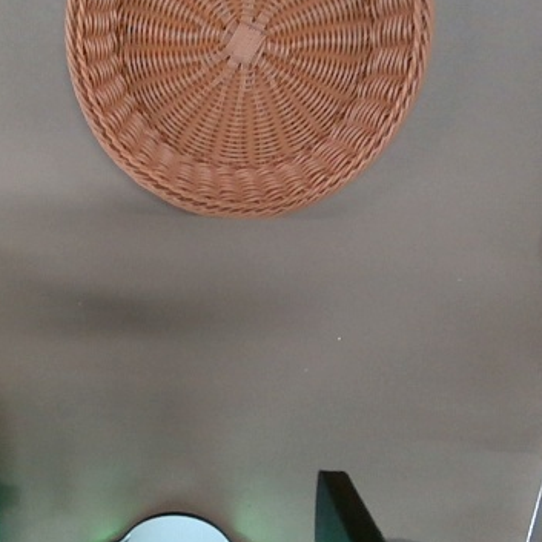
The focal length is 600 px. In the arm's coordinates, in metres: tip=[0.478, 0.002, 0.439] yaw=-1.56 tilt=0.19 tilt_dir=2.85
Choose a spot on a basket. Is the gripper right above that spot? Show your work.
Basket: at (247, 51)
Where the gripper would land: (197, 199)
Error right in the picture ≈ 0.044 m
Error up in the picture ≈ 0.124 m
Picture right, in the arm's axes = (cos(yaw), sin(yaw)) = (cos(-1.56), sin(-1.56)) = (0.011, -1.000)
Picture up, in the arm's axes = (-sin(yaw), cos(yaw)) = (1.000, 0.011)
Move = error right · picture right + error up · picture up = 0.044 · (0.011, -1.000) + 0.124 · (1.000, 0.011) = (0.124, -0.043) m
Target = tip + move = (0.478, 0.002) + (0.124, -0.043) = (0.602, -0.041) m
Length of the move = √(0.124² + (-0.043)²) = 0.131 m
Lined up (within 0.02 m)? 0.131 ≥ 0.02, so no
